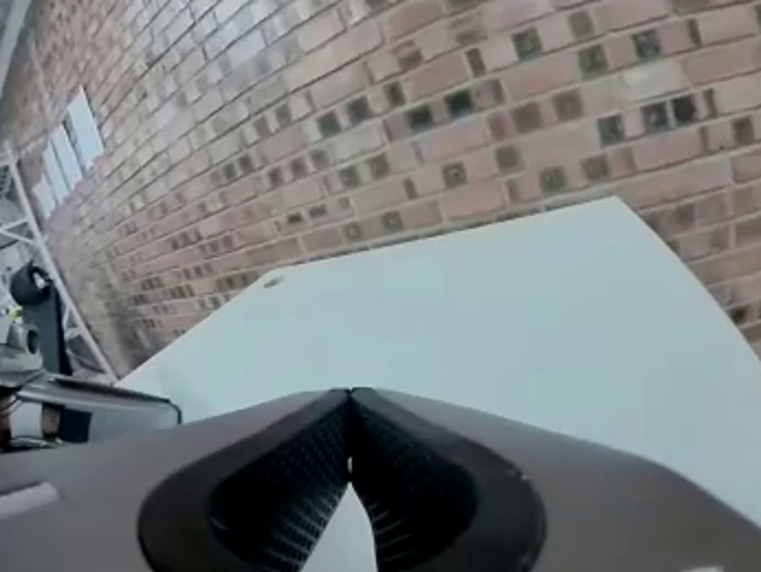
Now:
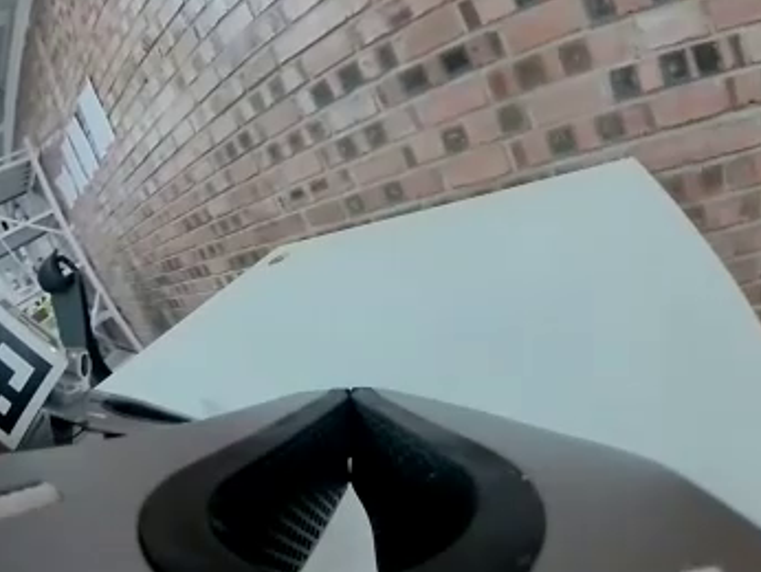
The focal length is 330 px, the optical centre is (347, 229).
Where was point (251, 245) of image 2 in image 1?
[242, 267]
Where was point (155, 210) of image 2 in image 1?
[139, 226]
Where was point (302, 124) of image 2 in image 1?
[306, 151]
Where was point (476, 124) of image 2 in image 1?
[475, 161]
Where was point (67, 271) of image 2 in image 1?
[41, 283]
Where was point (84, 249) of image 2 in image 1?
[56, 262]
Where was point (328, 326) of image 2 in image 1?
[343, 347]
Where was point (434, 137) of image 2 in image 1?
[435, 172]
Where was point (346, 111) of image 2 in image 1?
[351, 142]
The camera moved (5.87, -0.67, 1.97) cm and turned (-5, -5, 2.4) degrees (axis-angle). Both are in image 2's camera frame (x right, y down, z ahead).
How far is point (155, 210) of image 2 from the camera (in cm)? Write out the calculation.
Match in image 1: (139, 226)
Lens distortion: too large to triangulate
Estimated depth ≈ 117.4 cm
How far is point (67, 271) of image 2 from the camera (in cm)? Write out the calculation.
Match in image 1: (41, 283)
Lens distortion: too large to triangulate
Estimated depth ≈ 118.8 cm
